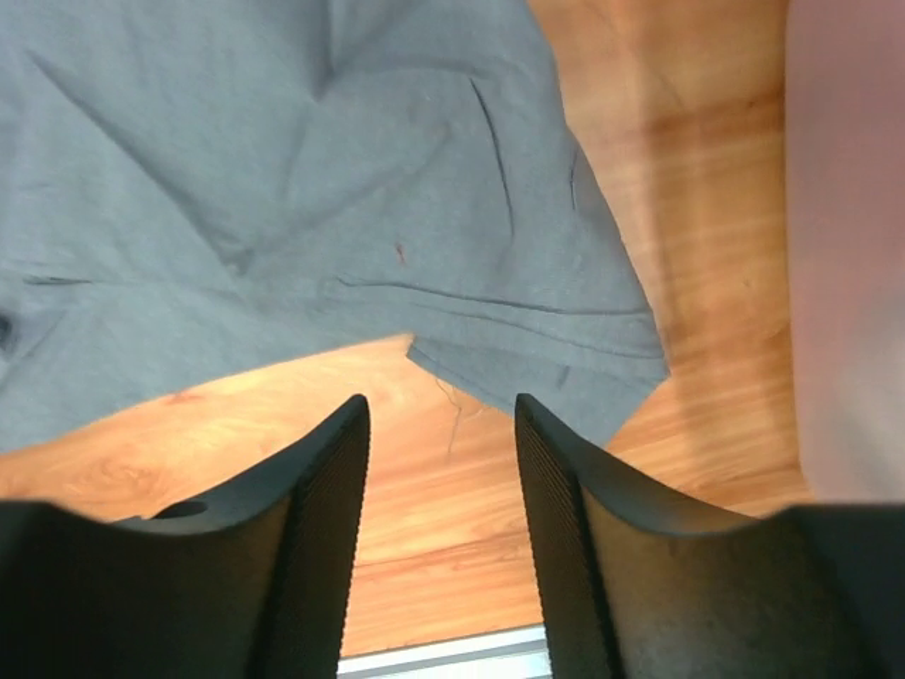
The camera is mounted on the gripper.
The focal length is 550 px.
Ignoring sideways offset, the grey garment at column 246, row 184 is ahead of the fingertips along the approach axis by 13.4 centimeters.
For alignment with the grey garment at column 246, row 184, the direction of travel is left.
